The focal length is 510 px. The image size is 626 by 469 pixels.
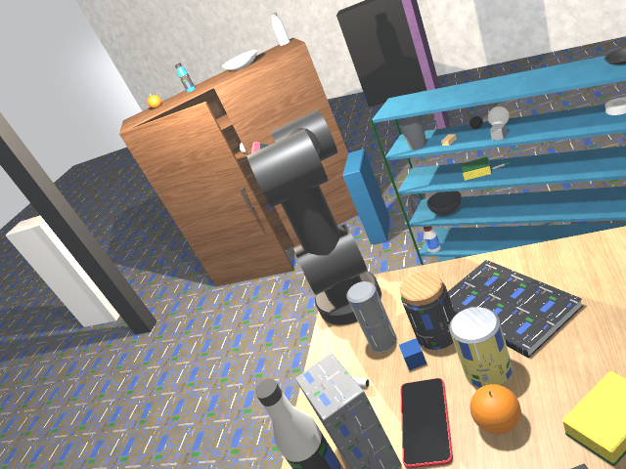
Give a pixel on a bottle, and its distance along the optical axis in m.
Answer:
(295, 431), 0.663 m

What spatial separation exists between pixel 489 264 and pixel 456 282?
0.239ft

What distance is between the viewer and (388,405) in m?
0.836

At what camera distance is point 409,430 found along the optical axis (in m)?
0.776

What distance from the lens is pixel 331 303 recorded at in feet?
3.452

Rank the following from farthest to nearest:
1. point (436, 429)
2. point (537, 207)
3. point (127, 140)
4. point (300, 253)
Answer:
point (127, 140), point (537, 207), point (300, 253), point (436, 429)

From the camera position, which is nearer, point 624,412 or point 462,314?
point 624,412

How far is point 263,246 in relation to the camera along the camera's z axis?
2.437 m

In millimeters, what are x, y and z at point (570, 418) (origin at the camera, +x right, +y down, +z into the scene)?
(338, 242, 670)

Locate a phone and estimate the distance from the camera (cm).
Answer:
[424,424], 77.4 cm

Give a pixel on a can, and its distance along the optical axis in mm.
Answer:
(481, 346), 738 mm

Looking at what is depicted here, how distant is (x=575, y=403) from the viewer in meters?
0.719

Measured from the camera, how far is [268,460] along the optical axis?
5.429ft

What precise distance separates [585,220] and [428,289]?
0.972 meters

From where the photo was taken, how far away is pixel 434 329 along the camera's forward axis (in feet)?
2.817

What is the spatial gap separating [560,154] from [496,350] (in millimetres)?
1098

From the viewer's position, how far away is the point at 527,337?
818 millimetres

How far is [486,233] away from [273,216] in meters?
1.126

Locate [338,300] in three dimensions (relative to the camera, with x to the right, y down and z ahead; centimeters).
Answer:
(5.3, 13.4, 103.5)

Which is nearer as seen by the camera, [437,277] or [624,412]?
[624,412]

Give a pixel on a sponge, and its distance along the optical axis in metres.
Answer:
[601, 419], 0.654 metres
